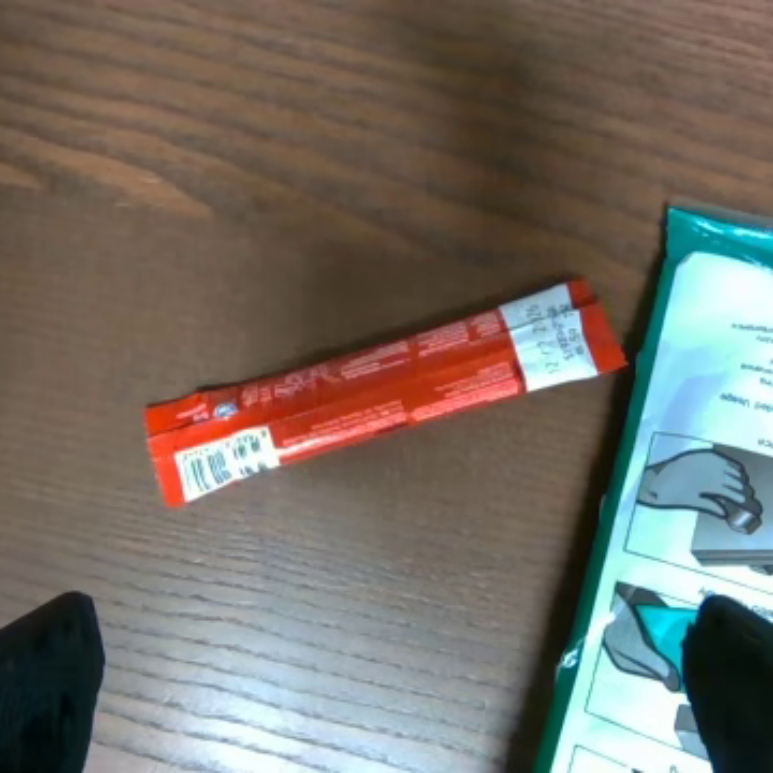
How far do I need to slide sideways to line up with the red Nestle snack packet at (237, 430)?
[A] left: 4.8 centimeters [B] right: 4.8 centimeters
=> A
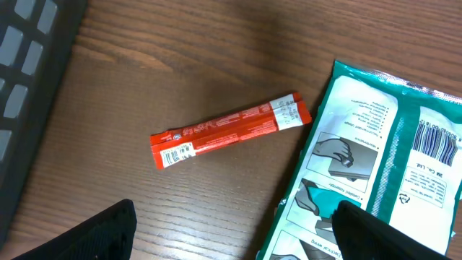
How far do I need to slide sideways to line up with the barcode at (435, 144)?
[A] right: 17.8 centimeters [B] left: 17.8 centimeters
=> A
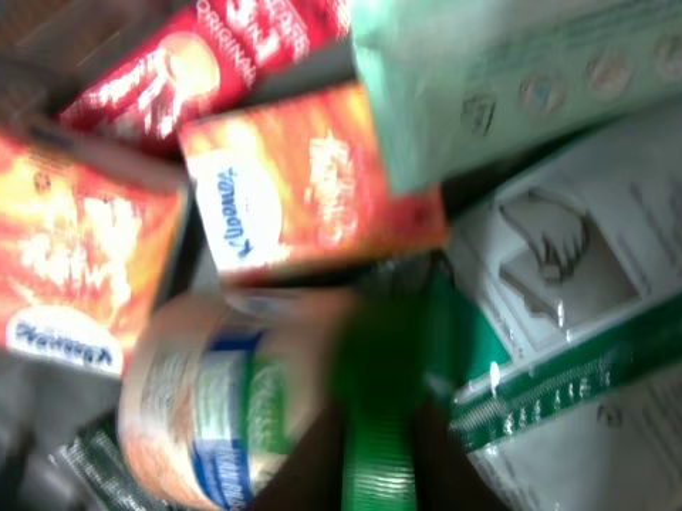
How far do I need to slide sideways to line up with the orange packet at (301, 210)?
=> Left: 2.0 centimeters.
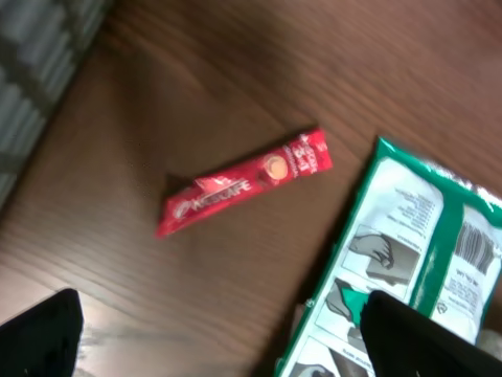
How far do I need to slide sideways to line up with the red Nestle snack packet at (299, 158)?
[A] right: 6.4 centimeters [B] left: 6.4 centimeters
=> A
